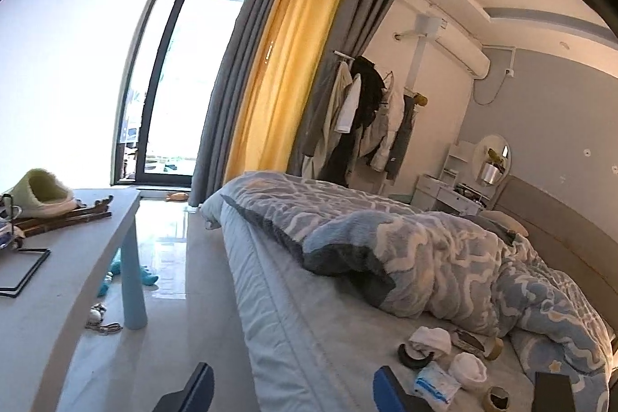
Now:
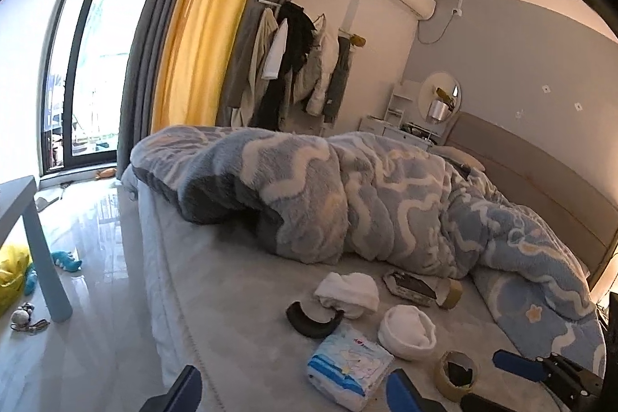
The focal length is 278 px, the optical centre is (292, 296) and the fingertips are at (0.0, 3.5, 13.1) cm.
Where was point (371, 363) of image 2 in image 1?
[449, 386]
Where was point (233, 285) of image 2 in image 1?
[356, 327]
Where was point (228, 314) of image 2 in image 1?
[356, 347]
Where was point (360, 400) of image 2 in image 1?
[445, 407]
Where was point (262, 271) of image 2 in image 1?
[373, 319]
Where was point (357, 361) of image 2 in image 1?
[442, 384]
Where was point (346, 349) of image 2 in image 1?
[435, 376]
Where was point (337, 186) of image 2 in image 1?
[430, 264]
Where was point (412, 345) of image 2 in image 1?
[472, 379]
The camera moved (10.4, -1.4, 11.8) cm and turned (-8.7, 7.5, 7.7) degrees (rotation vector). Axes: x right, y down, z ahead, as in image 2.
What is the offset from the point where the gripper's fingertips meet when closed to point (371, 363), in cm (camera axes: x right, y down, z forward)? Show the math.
Match in image 1: (449, 386)
Lens distortion: too large to triangulate
Depth ≈ 21.9 cm
Right of the camera ≈ 6.6 cm
Down from the camera ≈ 5.5 cm
Offset = (right, down, depth) - fingertips = (6.6, 5.5, 21.9) - (0.0, 3.5, 13.1) = (6.6, 2.0, 8.8) cm
Would the fingertips close on that exact spot? no
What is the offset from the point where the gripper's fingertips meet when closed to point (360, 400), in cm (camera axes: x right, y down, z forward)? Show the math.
Match in image 1: (445, 407)
Lens distortion: too large to triangulate
Depth ≈ 19.0 cm
Right of the camera ≈ 5.0 cm
Down from the camera ≈ 7.6 cm
Offset = (right, down, depth) - fingertips = (5.0, 7.6, 19.0) - (0.0, 3.5, 13.1) = (5.0, 4.1, 5.9) cm
Would the fingertips close on that exact spot? no
